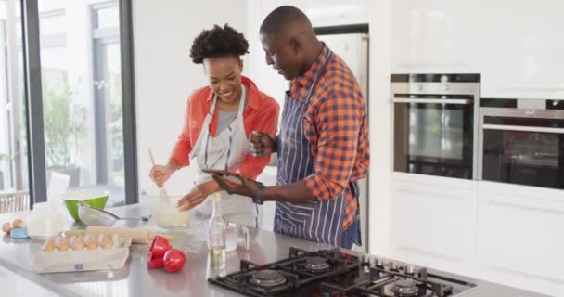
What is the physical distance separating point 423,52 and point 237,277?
217 cm

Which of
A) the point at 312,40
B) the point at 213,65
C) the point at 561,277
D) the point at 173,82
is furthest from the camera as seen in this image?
the point at 173,82

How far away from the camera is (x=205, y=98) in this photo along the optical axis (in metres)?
2.54

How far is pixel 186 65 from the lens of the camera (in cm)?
449

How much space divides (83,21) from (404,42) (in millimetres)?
2280

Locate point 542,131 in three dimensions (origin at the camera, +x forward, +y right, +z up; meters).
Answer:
(2.99, 1.23, 0.08)

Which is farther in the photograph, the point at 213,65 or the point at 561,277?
the point at 561,277

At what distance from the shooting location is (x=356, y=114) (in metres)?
1.84

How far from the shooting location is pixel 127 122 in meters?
4.44

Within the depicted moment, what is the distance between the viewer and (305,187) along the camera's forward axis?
5.97 feet

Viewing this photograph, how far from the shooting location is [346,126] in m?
1.80

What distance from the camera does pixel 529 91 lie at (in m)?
3.01

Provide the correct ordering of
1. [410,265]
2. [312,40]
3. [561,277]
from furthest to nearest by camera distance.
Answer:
[561,277], [312,40], [410,265]

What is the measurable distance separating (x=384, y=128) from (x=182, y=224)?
5.68 ft

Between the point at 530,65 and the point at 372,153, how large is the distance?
964 mm

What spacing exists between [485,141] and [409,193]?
0.51 m

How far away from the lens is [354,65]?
11.4 ft

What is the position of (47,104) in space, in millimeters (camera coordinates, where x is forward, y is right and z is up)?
(4133, -1531, 288)

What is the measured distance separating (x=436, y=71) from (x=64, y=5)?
2.51m

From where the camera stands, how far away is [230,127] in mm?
2473

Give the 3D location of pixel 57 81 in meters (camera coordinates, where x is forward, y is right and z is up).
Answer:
(4.20, -1.50, 0.45)

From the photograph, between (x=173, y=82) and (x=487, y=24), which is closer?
(x=487, y=24)
